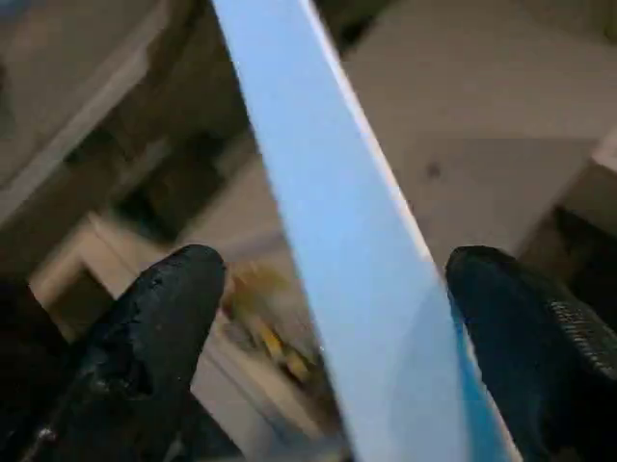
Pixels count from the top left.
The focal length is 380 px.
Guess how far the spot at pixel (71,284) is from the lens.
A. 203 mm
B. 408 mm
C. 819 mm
C

